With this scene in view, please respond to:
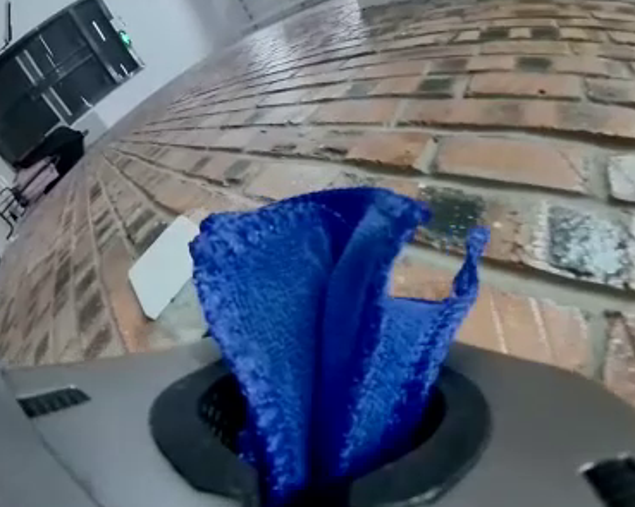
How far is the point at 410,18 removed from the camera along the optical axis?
42.7 cm

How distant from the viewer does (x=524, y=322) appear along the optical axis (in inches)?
3.93

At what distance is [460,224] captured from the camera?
141 mm

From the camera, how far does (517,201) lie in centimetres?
12.9

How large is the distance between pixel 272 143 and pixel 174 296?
0.682ft

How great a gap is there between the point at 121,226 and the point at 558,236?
52.3 cm

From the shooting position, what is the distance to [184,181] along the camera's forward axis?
14.02 inches

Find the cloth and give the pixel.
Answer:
(329, 313)

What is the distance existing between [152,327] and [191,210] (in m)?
0.142

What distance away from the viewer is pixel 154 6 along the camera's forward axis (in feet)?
8.929

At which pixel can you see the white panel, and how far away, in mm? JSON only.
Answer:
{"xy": [160, 265], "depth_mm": 238}

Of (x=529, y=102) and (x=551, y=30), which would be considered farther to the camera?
(x=551, y=30)

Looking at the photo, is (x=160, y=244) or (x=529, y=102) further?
(x=160, y=244)

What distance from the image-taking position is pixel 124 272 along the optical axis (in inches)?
11.07

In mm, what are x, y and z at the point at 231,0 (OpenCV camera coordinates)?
(-1623, -4212, 3073)

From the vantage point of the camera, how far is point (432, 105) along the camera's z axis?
0.699 feet

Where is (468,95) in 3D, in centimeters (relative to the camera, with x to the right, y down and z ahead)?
(15.0, -15.1, 19.9)

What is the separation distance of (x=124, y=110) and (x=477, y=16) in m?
4.970
